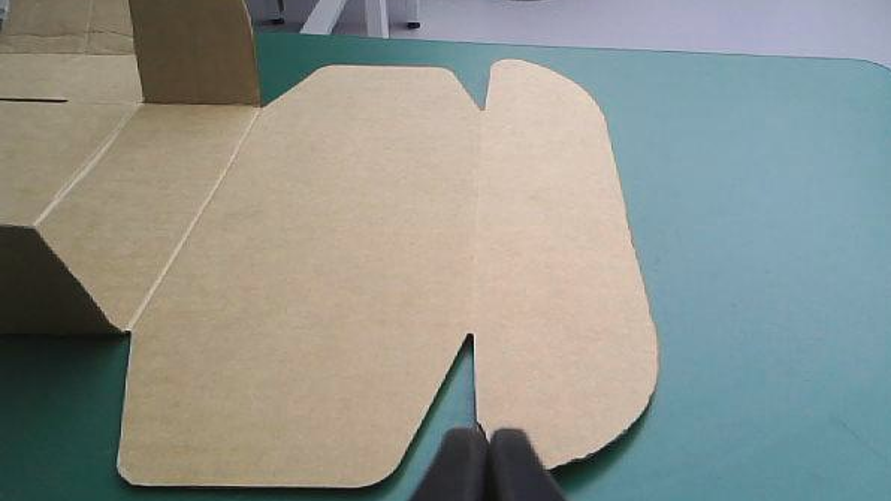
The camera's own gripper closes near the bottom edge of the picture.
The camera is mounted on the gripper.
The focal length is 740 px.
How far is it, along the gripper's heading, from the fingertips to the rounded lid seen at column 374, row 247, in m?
0.326 metres
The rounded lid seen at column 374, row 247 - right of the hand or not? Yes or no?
No
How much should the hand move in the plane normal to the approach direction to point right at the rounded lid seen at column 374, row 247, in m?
Left: 0.065 metres, down: 0.063 metres
